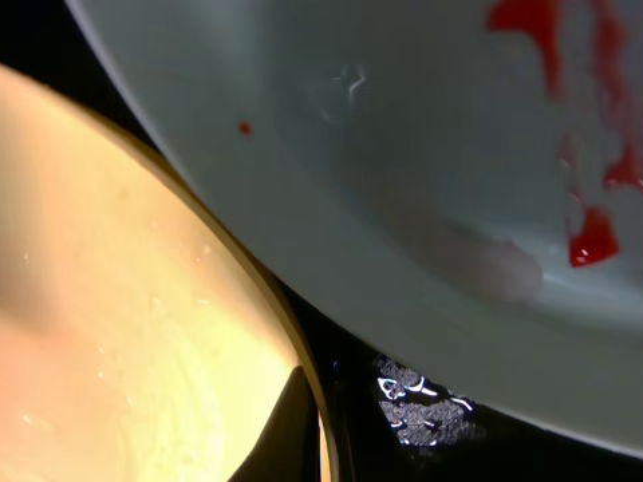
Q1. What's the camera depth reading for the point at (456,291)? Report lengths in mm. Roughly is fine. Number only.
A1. 83

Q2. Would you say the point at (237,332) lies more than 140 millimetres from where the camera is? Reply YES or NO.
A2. NO

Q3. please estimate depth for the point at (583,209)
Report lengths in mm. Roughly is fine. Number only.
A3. 78

